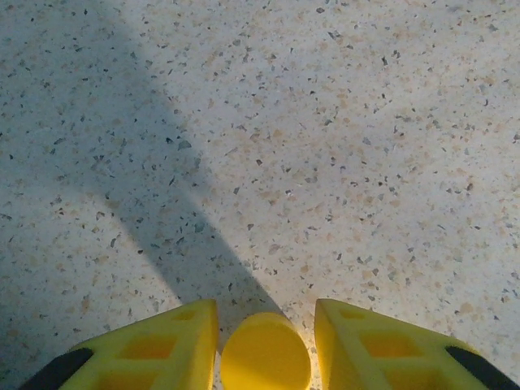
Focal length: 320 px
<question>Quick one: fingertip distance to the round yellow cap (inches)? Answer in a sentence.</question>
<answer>The distance from the fingertips to the round yellow cap is 0.4in.</answer>
